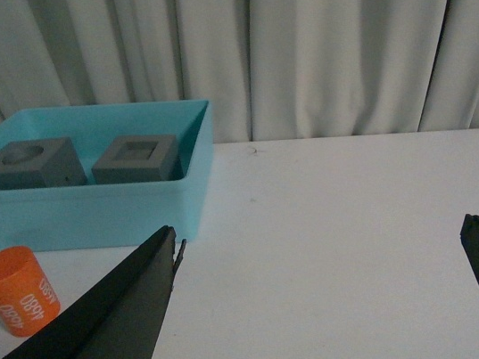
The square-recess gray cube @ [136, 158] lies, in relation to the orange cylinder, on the right side of it in the image.
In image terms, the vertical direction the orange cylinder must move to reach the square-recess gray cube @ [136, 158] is up.
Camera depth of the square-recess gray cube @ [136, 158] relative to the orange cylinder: farther.
